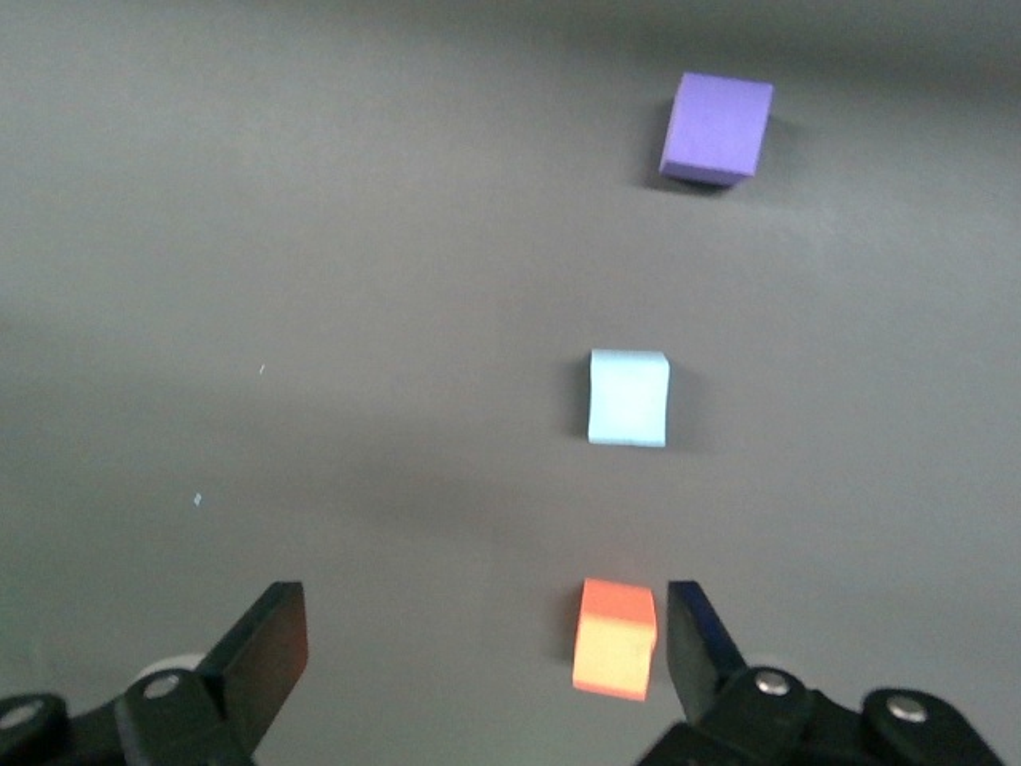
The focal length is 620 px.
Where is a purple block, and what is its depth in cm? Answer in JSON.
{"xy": [717, 125], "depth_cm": 43.4}
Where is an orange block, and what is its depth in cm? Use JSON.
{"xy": [616, 640], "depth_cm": 50.6}
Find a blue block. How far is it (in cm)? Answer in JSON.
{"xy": [629, 398], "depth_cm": 49.2}
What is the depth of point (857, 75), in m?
0.464
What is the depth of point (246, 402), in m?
0.578
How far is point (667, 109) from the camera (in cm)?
48.6
